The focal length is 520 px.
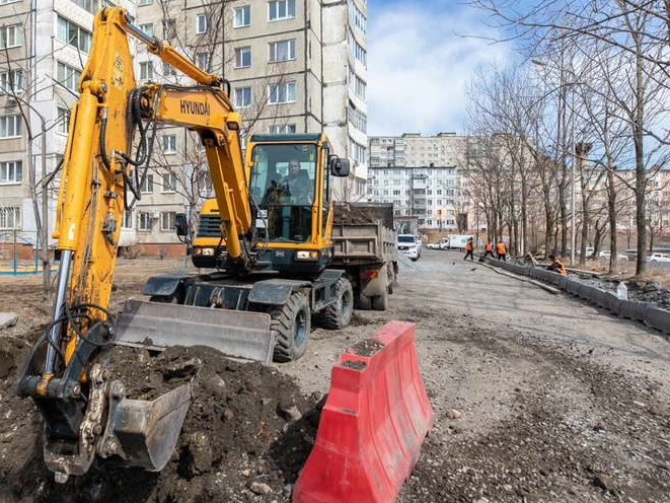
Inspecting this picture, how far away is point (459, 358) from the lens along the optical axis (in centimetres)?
699

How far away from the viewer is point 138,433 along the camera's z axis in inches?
106

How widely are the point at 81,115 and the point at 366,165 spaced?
36802 millimetres

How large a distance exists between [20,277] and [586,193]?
25.6 metres

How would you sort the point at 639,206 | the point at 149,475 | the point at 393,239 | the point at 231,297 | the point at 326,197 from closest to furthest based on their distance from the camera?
the point at 149,475, the point at 231,297, the point at 326,197, the point at 393,239, the point at 639,206

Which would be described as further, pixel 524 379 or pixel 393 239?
pixel 393 239

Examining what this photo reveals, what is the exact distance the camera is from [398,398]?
3951 mm

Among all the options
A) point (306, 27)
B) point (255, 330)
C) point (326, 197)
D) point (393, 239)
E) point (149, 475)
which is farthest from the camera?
point (306, 27)

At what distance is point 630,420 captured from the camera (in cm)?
493

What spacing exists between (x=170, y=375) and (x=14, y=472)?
1278 mm

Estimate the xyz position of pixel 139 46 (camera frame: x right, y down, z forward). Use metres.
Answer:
(-9.37, -9.84, 23.85)

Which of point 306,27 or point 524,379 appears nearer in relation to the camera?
point 524,379

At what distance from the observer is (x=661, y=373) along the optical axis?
260 inches

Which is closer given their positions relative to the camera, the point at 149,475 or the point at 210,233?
the point at 149,475

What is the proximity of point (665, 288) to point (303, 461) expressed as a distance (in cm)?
1351

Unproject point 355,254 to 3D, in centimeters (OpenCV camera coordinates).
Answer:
(36, 4, 1002)

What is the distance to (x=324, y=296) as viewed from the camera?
7.97 metres

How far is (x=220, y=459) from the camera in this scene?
3.60m

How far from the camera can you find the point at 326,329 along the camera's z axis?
872 centimetres

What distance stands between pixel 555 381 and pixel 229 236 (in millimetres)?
4032

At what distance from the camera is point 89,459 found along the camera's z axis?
8.63ft

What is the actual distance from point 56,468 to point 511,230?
3867 centimetres

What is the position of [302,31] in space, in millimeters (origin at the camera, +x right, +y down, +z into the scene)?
(-1951, -12974, 30416)
